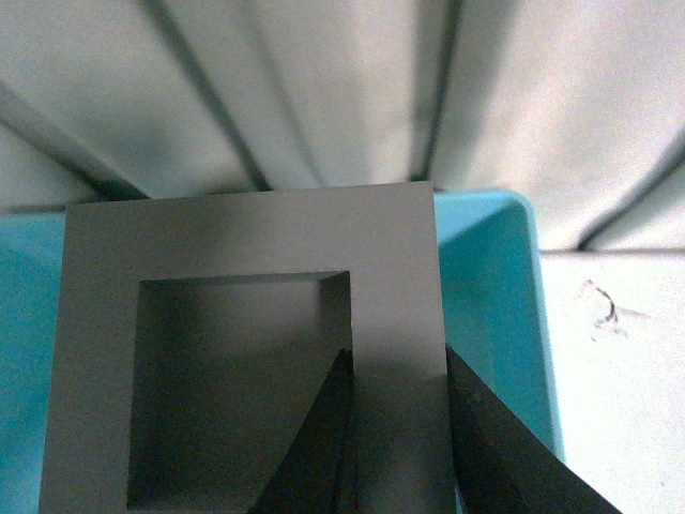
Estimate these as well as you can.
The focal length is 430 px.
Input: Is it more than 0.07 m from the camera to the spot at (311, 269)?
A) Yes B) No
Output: A
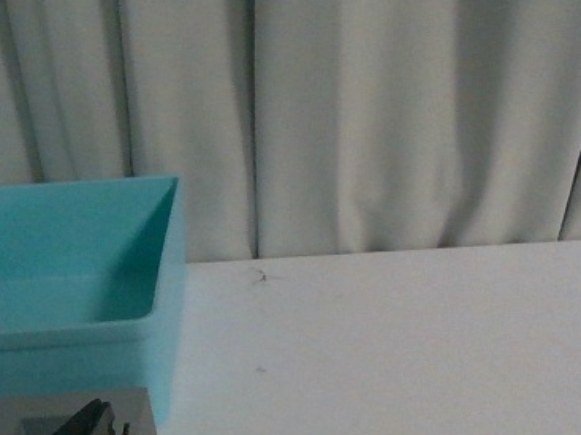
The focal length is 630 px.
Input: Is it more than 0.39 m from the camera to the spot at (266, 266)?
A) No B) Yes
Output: B
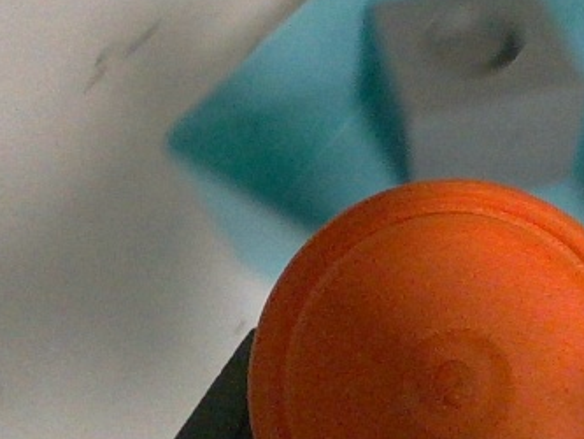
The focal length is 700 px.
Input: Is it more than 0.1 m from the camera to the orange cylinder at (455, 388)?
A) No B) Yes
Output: A
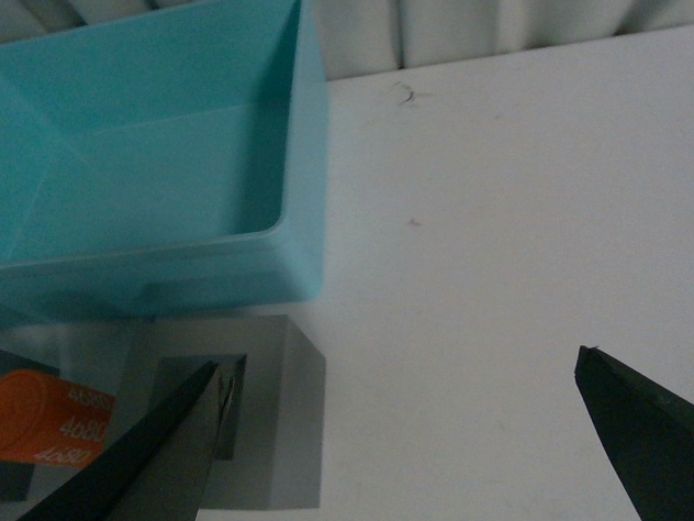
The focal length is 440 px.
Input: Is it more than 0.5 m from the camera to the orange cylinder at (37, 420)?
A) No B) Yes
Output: A
